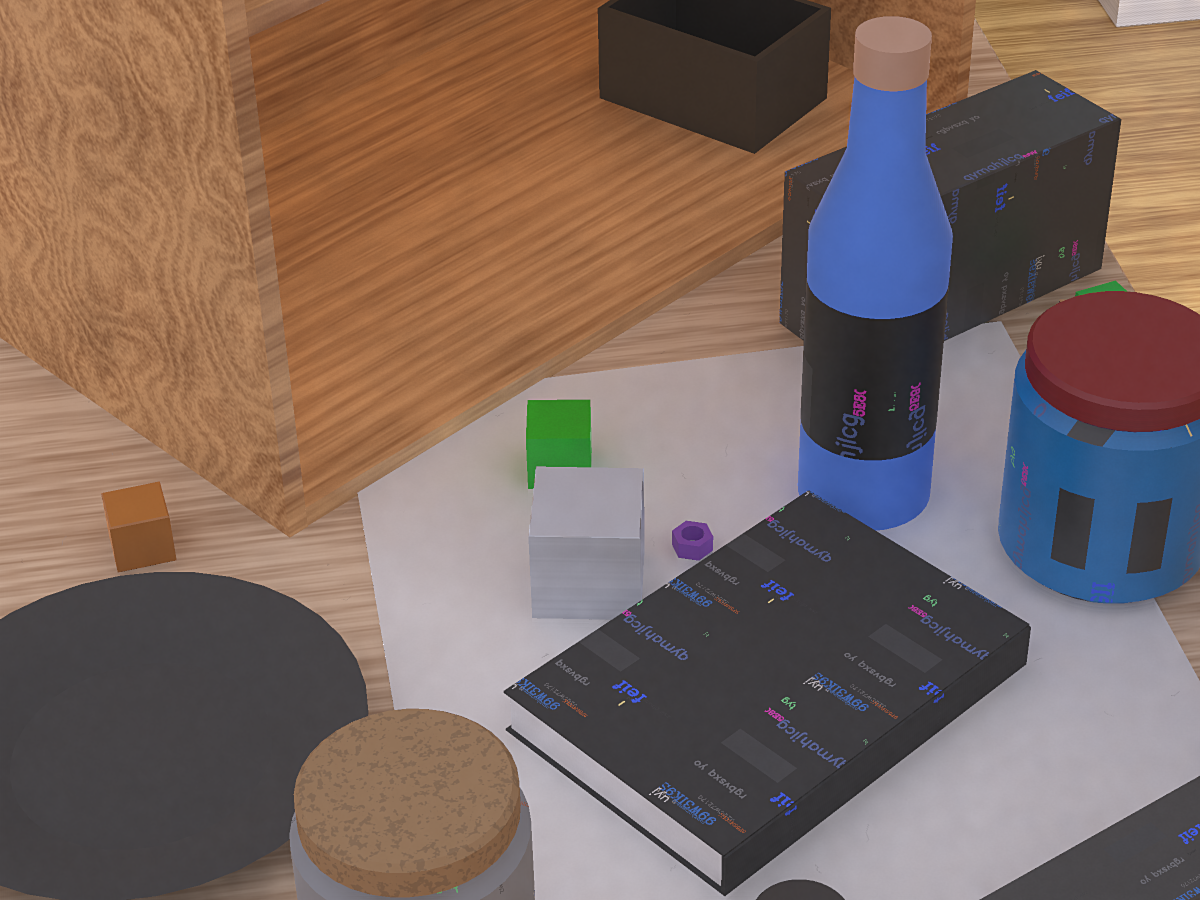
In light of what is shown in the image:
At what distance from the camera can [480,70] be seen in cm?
138.2

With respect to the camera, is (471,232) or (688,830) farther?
(471,232)

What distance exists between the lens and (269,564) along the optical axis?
3.480ft

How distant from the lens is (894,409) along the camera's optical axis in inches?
40.47

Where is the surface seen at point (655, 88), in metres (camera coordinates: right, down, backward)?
(0.031, -0.199, -1.324)

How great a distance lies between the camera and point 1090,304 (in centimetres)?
101.6

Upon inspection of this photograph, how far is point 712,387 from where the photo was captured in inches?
45.46

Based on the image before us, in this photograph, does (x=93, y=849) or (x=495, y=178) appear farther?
(x=495, y=178)

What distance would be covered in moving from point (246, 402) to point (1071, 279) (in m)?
0.432

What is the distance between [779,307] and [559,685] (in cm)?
31.5

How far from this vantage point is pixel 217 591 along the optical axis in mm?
1020

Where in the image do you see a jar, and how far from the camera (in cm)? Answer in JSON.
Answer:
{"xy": [411, 813], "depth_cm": 74.4}

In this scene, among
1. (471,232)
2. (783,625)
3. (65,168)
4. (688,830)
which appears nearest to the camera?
(688,830)

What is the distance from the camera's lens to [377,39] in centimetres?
136.5

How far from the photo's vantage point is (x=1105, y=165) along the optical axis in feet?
3.884

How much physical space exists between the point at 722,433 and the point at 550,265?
15.4cm

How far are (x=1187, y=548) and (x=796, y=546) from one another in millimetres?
164

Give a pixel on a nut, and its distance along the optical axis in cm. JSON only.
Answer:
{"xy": [692, 540], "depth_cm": 106.6}

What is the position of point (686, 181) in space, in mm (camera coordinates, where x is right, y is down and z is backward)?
(46, -143, -1284)
